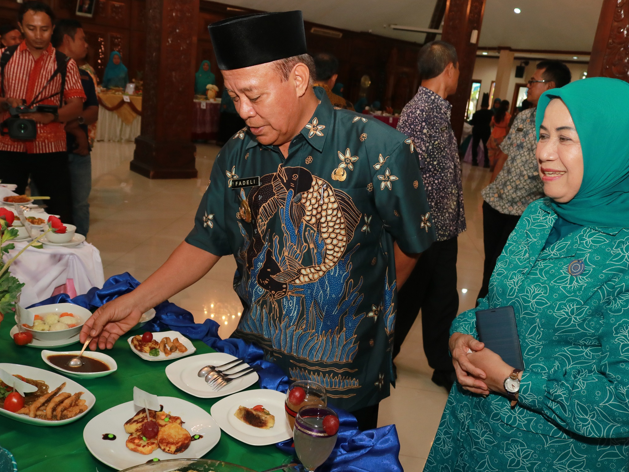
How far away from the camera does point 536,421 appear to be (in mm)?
1164

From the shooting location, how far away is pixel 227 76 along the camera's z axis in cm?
129

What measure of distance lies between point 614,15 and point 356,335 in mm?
2171

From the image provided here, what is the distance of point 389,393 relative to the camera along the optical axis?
1.52 metres

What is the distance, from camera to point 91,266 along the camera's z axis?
243 centimetres

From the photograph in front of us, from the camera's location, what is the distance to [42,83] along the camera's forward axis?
11.1 ft

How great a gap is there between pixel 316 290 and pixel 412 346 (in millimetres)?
2208

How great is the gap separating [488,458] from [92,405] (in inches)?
34.7

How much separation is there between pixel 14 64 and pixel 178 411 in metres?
3.00

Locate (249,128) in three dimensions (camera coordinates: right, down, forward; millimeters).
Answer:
(-168, -278, 1387)

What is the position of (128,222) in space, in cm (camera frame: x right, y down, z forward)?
(-177, -13, 515)

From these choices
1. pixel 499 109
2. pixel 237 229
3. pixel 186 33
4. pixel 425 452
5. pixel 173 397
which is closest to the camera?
pixel 173 397

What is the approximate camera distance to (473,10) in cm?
717

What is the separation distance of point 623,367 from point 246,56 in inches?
40.1

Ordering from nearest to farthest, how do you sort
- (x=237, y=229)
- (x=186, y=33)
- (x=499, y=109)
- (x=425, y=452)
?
(x=237, y=229)
(x=425, y=452)
(x=186, y=33)
(x=499, y=109)

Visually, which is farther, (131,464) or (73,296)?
(73,296)

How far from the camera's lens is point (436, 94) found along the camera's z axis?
275 centimetres

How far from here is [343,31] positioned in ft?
51.2

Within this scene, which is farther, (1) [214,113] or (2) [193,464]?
(1) [214,113]

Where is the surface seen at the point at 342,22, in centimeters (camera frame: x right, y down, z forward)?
(78, -604, 1517)

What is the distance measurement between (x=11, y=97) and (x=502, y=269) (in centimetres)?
320

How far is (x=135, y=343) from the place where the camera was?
139cm

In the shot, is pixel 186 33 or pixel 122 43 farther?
pixel 122 43
